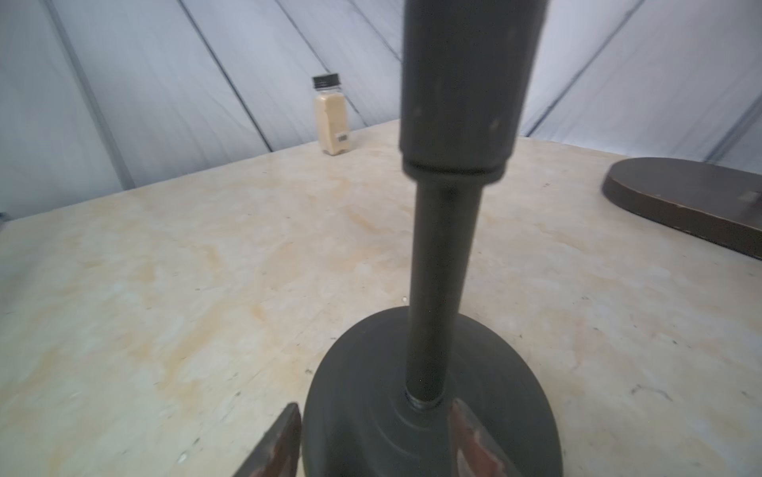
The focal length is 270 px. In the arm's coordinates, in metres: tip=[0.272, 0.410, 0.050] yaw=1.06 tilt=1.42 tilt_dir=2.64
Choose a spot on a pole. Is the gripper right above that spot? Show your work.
Pole: at (443, 268)
Going straight down, the gripper lands at: (381, 433)
Gap right in the image ≈ 0.021 m
Gap up in the image ≈ 0.007 m
Image right, in the arm's axes = (cos(yaw), sin(yaw)) = (cos(1.06), sin(1.06)) = (0.489, 0.872)
Image up, in the arm's axes = (-sin(yaw), cos(yaw)) = (-0.872, 0.489)
Move = gap right × image right + gap up × image up = 0.021 × (0.489, 0.872) + 0.007 × (-0.872, 0.489) = (0.004, 0.022) m
New position = tip + move = (0.272, 0.410) + (0.004, 0.022) = (0.276, 0.432) m
Length of the move = √(0.004² + 0.022²) = 0.022 m
Lined up (within 0.02 m)? 0.022 ≥ 0.02, so no
